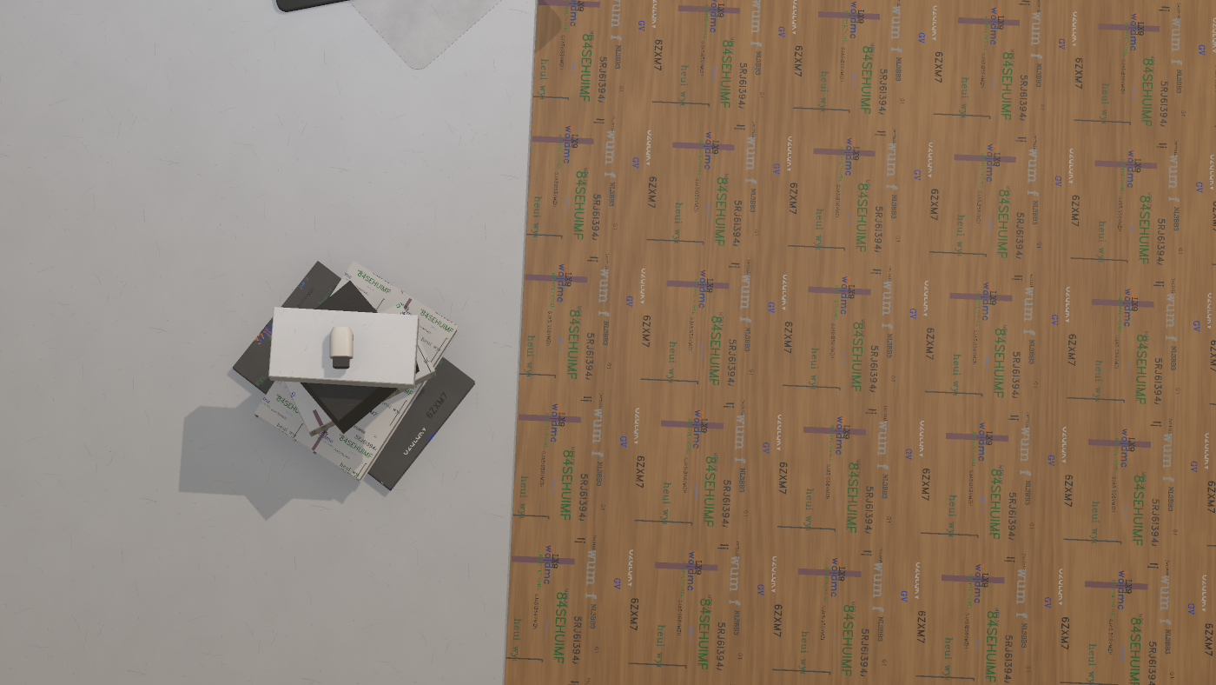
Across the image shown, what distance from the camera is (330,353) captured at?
397.2 cm

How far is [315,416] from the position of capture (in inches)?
161.01

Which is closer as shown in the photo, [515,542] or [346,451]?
[346,451]

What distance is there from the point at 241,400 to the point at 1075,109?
4.348 ft

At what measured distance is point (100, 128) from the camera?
421.2 centimetres

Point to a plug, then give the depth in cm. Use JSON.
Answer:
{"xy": [341, 347], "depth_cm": 396.9}

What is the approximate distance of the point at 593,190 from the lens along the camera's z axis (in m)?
4.984

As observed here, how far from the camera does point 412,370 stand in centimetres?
398.6

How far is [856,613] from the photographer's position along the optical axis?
4895 millimetres

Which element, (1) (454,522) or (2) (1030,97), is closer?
(1) (454,522)

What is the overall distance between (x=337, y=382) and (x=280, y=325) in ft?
0.263

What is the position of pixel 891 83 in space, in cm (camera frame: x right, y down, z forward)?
(35.4, -32.3, 500.8)

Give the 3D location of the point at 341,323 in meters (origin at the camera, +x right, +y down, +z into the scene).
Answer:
(-0.265, -0.019, 3.994)

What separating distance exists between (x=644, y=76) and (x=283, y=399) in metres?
1.039

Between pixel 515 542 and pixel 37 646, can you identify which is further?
pixel 515 542

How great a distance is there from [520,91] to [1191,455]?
1.148m

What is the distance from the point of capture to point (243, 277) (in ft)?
13.730

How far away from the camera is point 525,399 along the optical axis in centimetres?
493.9
